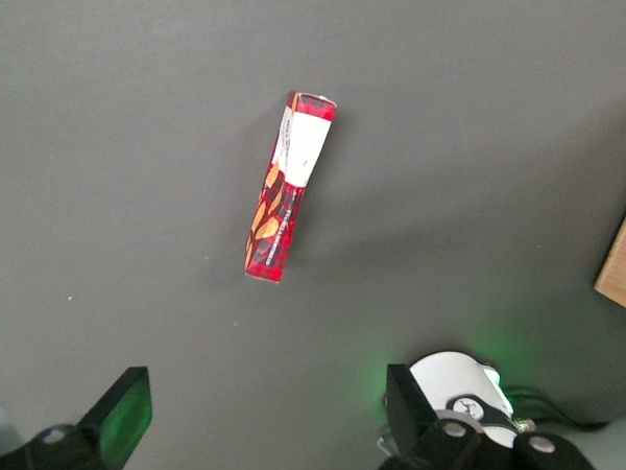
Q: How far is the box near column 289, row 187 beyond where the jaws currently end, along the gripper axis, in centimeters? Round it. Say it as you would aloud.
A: twenty-eight centimetres
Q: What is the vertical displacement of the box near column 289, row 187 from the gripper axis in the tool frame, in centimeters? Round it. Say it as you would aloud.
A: up: six centimetres
